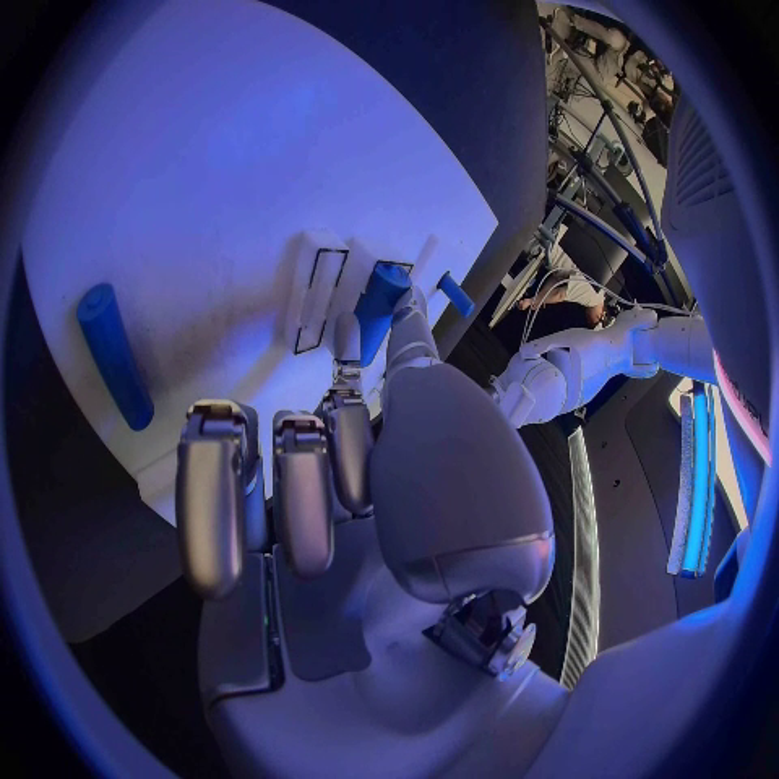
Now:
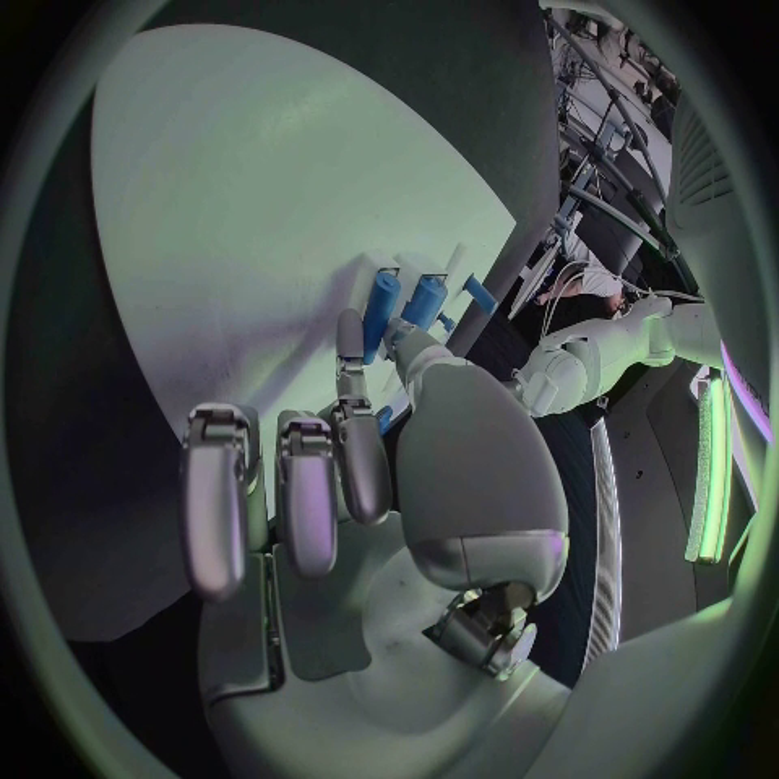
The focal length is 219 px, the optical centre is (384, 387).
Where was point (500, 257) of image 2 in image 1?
[480, 259]
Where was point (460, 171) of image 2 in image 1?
[430, 147]
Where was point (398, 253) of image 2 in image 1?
[351, 236]
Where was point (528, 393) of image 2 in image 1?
[504, 403]
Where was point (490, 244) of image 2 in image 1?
[469, 241]
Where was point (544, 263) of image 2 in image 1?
[527, 274]
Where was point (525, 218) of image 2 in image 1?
[508, 220]
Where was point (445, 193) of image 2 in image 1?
[412, 171]
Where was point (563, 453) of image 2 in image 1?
[541, 462]
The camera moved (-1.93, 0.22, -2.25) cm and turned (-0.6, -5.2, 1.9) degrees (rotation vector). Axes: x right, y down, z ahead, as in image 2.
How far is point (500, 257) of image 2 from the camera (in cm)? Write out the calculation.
In image 1: (480, 259)
Lens distortion: too large to triangulate
Estimated depth ≈ 31.3 cm
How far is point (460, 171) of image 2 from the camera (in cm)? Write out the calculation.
In image 1: (430, 147)
Lens distortion: too large to triangulate
Estimated depth ≈ 11.7 cm
